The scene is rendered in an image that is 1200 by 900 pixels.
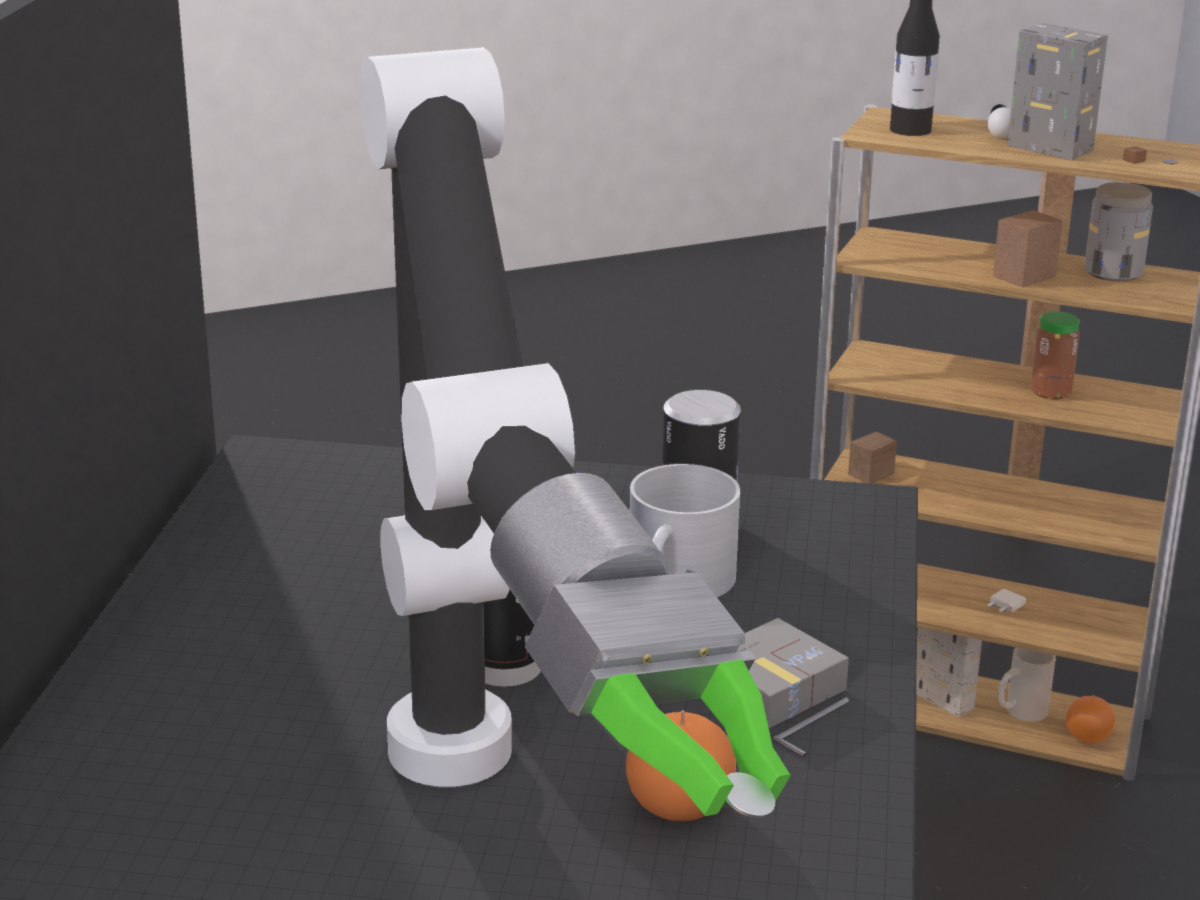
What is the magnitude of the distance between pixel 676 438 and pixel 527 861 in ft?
1.544

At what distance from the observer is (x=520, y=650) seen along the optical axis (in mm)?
1491

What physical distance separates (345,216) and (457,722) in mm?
3469

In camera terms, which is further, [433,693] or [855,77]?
[855,77]

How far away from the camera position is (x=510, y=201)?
488.5cm

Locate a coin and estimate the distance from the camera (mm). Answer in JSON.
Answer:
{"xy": [750, 796], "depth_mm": 867}

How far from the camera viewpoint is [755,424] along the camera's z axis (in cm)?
415.6

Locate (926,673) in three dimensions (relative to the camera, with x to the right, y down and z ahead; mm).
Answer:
(528, 362, 3172)

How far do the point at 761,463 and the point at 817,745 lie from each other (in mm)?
2566

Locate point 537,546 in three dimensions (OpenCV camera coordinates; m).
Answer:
(-0.030, 0.046, 0.935)

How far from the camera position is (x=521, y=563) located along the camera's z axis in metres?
0.941

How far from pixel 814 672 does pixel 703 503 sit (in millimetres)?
247

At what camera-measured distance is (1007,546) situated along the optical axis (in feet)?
12.087

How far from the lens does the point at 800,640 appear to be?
150.9 cm

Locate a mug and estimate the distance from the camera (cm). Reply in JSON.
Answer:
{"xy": [691, 531], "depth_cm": 158.9}

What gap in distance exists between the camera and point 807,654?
58.71 inches

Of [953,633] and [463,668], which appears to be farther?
[953,633]

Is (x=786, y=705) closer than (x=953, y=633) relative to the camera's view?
Yes

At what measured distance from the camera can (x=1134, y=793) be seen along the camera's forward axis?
2.985m
